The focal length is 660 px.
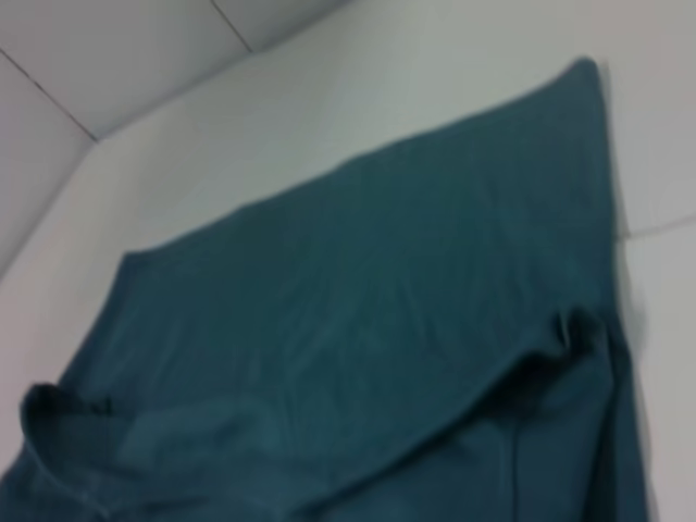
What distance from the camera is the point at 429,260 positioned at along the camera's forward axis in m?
0.447

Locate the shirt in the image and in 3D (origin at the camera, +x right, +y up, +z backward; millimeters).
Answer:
[359,327], at (4, -43, -442)

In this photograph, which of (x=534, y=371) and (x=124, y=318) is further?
(x=124, y=318)

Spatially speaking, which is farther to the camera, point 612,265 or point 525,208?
point 525,208

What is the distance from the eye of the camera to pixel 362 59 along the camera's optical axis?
2.451 ft

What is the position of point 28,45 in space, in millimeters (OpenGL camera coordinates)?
(-518, 349, -1060)

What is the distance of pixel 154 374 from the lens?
21.94 inches

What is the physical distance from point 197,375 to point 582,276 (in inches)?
11.99

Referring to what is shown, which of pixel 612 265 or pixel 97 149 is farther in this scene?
pixel 97 149

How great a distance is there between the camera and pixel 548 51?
53.5 cm

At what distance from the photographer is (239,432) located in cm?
44.2

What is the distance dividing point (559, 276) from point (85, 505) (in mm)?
374

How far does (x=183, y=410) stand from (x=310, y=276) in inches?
5.46

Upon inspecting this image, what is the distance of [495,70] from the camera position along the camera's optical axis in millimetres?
564

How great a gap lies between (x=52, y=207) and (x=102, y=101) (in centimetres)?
19.9

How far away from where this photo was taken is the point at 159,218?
2.593 ft

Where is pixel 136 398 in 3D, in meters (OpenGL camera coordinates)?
(-0.180, -0.111, -0.549)

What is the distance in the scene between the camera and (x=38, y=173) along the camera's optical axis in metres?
1.109
